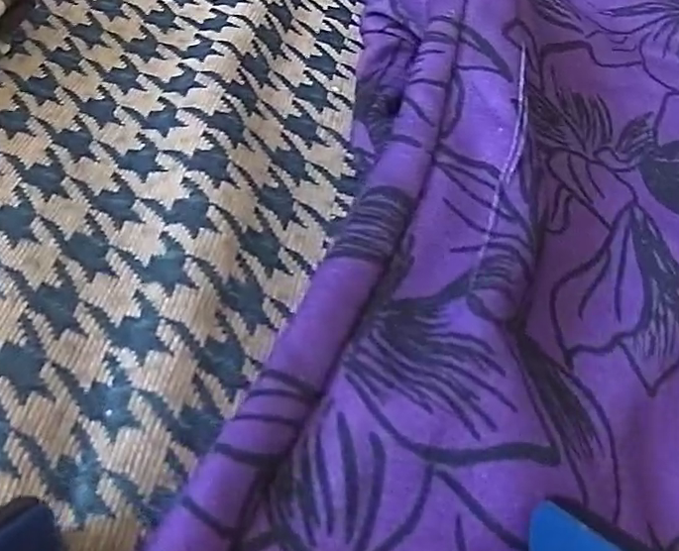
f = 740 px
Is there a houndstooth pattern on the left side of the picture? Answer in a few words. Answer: Yes, there is.
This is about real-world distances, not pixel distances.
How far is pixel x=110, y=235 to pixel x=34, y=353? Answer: 4.8cm
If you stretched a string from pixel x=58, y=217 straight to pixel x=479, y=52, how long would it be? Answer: 13.9cm
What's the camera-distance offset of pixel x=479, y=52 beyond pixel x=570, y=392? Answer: 4.4cm
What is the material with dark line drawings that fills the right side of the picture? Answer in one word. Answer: Fabric
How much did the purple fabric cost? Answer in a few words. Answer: Can't tell from the photo.
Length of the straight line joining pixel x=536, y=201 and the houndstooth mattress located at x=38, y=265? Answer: 14.0cm
